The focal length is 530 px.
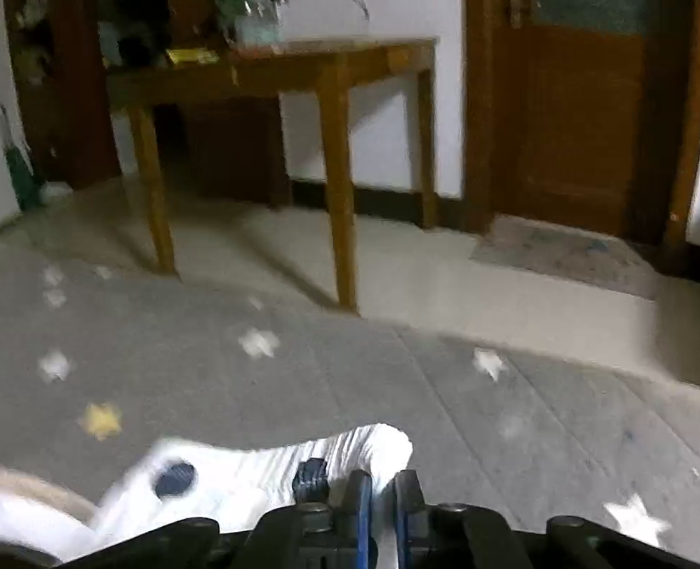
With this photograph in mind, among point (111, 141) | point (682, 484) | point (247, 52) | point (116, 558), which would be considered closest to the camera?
point (116, 558)

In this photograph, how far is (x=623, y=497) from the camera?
0.20m

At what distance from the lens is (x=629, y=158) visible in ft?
5.94

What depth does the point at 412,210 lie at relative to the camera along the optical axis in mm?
2144

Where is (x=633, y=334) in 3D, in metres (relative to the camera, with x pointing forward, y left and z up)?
(1.390, -0.835, -0.128)

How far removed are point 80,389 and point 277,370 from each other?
131 mm

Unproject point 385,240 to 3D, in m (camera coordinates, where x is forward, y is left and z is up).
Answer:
(2.037, -0.136, 0.169)

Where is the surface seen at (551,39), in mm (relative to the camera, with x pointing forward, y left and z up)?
(1771, -747, 965)

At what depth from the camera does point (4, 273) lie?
474 millimetres

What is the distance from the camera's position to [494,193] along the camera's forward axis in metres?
2.08

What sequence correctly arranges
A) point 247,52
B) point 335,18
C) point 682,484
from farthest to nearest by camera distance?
point 335,18
point 247,52
point 682,484

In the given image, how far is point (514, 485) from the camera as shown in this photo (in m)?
0.21

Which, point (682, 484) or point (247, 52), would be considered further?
point (247, 52)

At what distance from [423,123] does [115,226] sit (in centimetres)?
156.5

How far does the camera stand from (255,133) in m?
2.33

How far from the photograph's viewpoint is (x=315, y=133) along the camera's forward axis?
2.19 meters

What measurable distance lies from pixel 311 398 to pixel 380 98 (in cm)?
189.0

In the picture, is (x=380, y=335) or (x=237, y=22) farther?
(x=237, y=22)

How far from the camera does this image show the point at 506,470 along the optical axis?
0.730 ft

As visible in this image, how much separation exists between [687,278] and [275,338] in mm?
1835

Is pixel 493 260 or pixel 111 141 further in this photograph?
pixel 111 141

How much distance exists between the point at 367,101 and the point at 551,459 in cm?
197.2

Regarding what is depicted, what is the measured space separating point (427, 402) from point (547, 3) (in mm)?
1985
